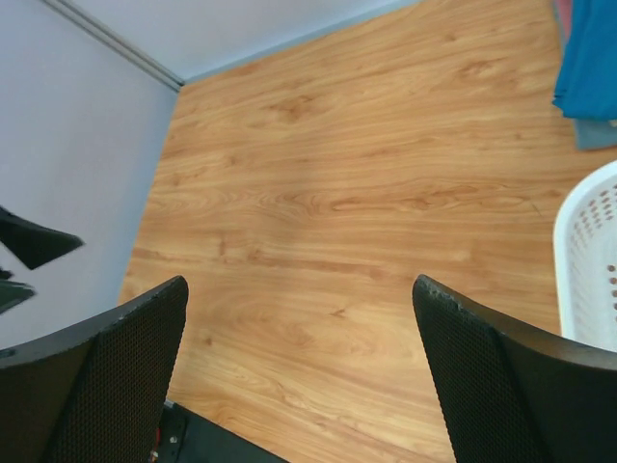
Query: fingertips to the white perforated basket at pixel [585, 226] under 600 millimeters?
A: Yes
B: No
Result: A: Yes
